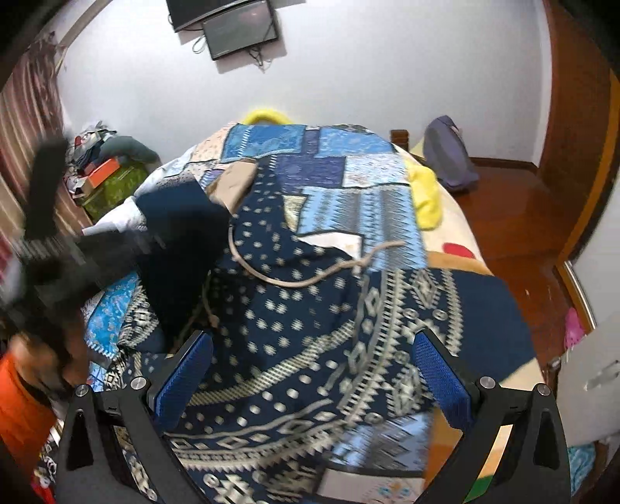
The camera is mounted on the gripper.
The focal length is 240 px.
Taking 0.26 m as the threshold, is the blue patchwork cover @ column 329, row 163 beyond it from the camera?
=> yes
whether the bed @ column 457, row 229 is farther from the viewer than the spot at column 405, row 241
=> yes
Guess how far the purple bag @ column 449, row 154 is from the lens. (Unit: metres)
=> 1.126 m
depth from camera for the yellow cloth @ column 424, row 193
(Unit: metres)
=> 0.384 m
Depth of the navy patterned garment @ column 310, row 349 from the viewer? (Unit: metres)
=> 0.236 m
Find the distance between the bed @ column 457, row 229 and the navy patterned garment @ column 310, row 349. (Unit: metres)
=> 0.355 m
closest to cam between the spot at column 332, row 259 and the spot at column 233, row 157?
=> the spot at column 332, row 259
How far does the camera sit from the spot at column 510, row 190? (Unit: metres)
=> 1.173 m
